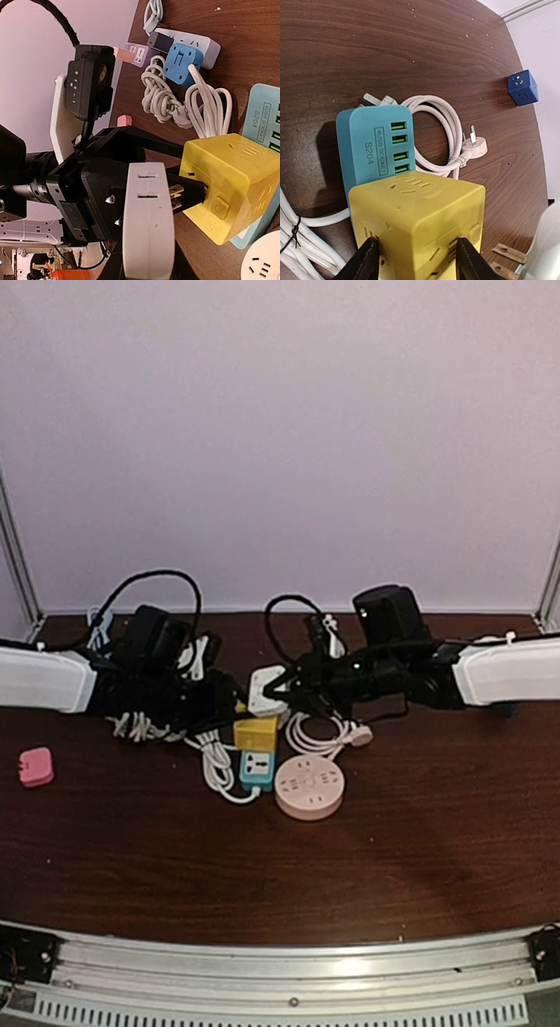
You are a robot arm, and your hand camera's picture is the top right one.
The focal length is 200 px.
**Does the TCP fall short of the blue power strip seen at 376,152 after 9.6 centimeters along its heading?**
No

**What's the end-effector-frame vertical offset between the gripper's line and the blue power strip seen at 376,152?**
Up: 3.0 centimeters

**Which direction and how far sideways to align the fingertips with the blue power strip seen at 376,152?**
Left: 2.7 centimeters

